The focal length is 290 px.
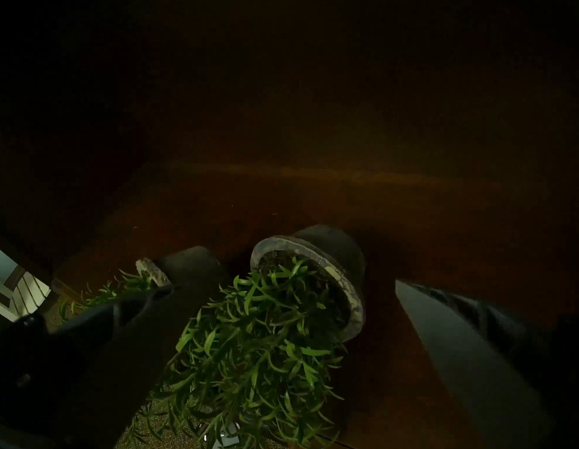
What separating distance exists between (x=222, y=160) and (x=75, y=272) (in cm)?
29.7

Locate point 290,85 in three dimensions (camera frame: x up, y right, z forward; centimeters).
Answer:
(15.5, 0.0, 30.5)

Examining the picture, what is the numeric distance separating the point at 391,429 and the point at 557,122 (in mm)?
293

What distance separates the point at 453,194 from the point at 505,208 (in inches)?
2.17

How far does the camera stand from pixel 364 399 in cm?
20.7

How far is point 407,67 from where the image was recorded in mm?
238

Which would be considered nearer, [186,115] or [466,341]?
[466,341]

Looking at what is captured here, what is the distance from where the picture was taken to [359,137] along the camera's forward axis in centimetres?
32.2

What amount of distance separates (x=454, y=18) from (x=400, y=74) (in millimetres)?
67

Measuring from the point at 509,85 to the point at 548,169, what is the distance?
0.342 ft

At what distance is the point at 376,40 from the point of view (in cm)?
23.0

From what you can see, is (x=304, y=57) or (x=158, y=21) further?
(x=158, y=21)

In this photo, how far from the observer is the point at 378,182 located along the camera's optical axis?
1.114 feet

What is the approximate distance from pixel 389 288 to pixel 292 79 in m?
0.24

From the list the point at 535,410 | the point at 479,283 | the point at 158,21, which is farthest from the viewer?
the point at 158,21

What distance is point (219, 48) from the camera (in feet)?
0.98

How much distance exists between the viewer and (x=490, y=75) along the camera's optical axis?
209mm

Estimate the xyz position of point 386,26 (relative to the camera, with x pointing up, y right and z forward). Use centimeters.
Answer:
(17.0, 8.3, 21.7)

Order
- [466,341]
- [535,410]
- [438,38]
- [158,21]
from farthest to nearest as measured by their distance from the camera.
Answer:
1. [158,21]
2. [438,38]
3. [466,341]
4. [535,410]

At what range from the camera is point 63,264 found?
1.474ft

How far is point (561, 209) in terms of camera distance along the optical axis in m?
0.24

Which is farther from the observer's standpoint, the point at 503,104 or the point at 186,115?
the point at 186,115

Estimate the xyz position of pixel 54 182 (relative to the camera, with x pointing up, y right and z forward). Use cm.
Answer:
(6.9, -40.6, 44.3)
